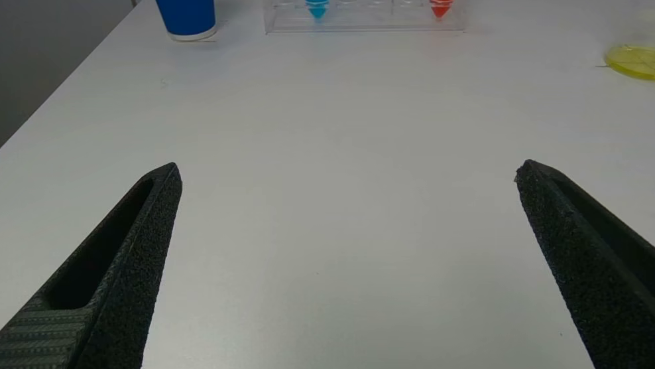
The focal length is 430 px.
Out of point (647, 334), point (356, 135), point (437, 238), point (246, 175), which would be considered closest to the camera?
point (647, 334)

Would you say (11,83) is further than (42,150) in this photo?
Yes

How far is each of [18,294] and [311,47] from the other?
0.37m

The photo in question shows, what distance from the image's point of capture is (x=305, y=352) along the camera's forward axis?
0.23 m

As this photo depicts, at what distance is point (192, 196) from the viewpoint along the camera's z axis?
1.039 feet

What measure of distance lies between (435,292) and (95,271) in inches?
8.16

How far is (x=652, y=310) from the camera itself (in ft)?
0.23

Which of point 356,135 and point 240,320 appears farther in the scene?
point 356,135

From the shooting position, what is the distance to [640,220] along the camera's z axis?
294 mm

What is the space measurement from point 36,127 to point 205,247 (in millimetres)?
236

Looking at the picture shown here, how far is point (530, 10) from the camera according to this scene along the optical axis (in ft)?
1.86

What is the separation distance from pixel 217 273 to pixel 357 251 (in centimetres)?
8.9

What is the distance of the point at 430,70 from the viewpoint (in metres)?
0.45

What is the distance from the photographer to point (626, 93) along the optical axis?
41.6cm

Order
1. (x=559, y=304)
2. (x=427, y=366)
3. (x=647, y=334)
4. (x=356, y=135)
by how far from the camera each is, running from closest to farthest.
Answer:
(x=647, y=334) → (x=427, y=366) → (x=559, y=304) → (x=356, y=135)

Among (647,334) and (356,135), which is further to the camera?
(356,135)

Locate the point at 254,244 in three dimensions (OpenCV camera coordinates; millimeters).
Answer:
(-48, 40, 282)

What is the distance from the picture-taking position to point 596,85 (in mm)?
427

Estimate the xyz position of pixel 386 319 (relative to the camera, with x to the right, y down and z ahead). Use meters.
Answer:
(0.033, 0.076, 0.240)

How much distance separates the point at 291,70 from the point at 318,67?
2.9 cm

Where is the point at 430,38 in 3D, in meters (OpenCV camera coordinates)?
(0.122, -0.173, 0.510)

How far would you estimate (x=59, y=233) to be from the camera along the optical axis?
0.29m

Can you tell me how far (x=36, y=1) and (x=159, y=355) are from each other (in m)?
0.77
